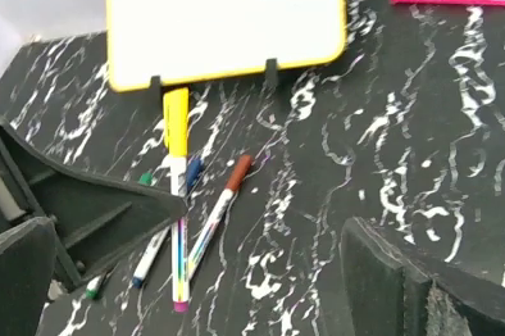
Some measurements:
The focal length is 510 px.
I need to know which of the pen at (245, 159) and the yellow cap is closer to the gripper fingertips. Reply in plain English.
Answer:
Between the pen at (245, 159) and the yellow cap, my fingertips are closest to the yellow cap.
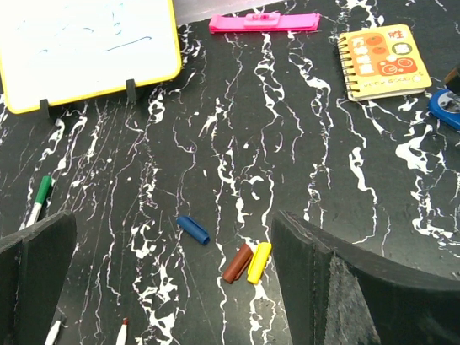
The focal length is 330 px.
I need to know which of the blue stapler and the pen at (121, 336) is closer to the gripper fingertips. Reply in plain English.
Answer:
Between the blue stapler and the pen at (121, 336), my fingertips are closest to the pen.
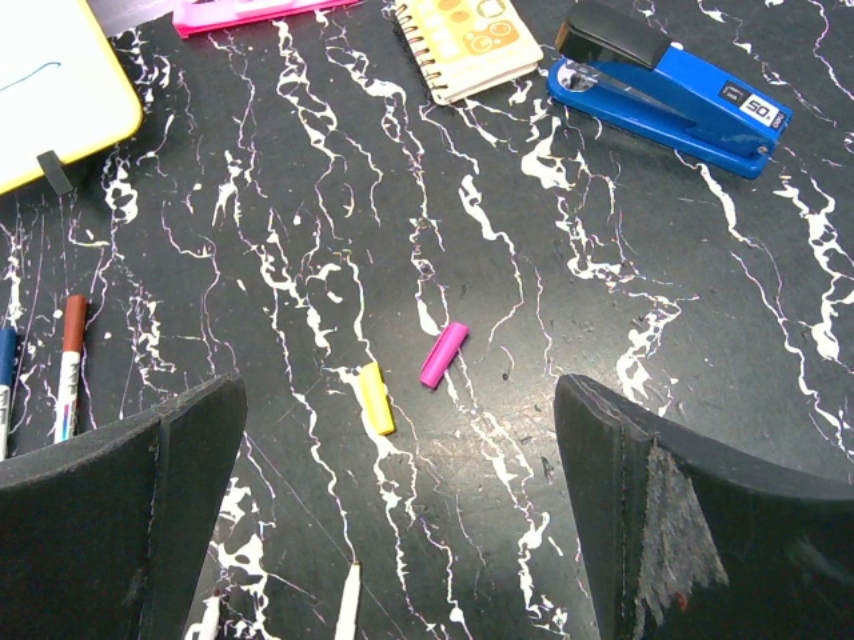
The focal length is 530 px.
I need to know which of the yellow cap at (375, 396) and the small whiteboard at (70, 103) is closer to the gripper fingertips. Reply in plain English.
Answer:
Between the yellow cap at (375, 396) and the small whiteboard, my fingertips are closest to the yellow cap.
